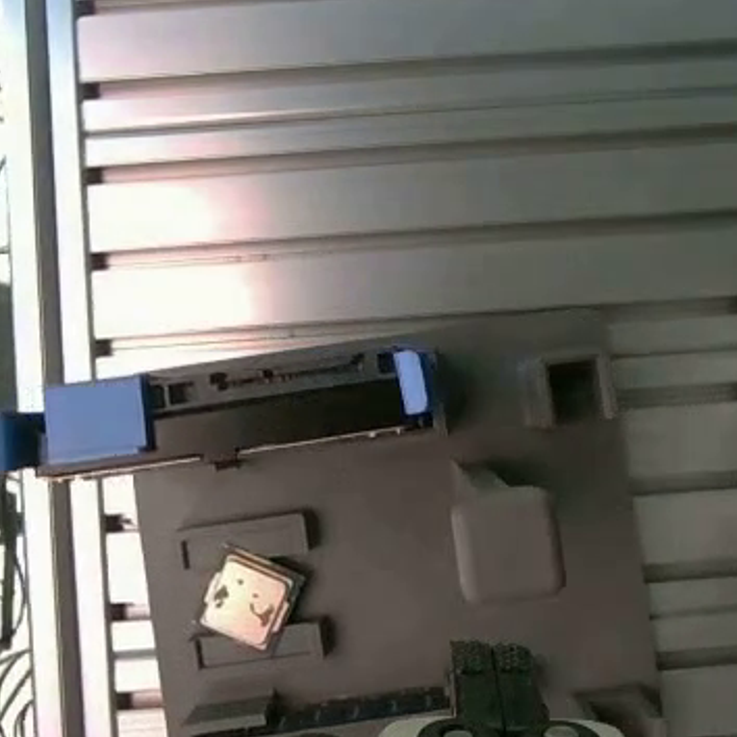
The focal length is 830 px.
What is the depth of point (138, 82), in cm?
37.9
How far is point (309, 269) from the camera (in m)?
0.376
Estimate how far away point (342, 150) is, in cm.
38.0
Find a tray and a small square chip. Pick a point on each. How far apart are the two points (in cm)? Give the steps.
Tray: pixel (394, 521), depth: about 36.4 cm
Small square chip: pixel (246, 598), depth: about 35.0 cm
Gap across the image: about 6.9 cm
Depth gap = 36.4 - 35.0 = 1.4 cm
Straight-line distance = sqrt(gap across the image^2 + depth gap^2) = sqrt(6.9^2 + 1.4^2) = 7.0 cm
